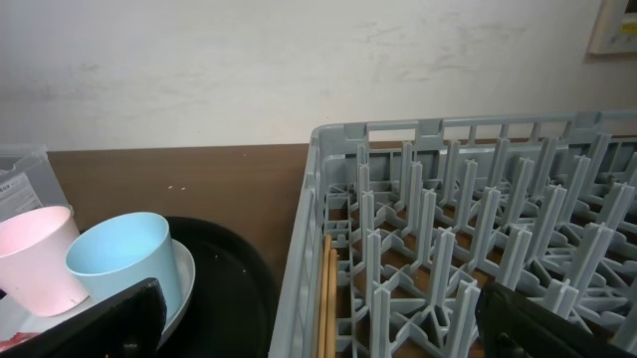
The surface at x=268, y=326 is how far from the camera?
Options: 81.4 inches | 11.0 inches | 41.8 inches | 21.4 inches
11.0 inches
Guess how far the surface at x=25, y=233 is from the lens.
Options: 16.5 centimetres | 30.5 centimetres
30.5 centimetres
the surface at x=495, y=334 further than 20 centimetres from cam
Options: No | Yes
No
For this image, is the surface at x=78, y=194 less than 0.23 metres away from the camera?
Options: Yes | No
No
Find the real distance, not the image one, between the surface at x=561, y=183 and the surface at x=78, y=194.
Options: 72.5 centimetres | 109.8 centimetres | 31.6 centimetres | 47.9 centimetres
72.5 centimetres
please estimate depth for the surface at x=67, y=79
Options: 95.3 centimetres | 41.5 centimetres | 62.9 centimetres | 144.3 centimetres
62.9 centimetres
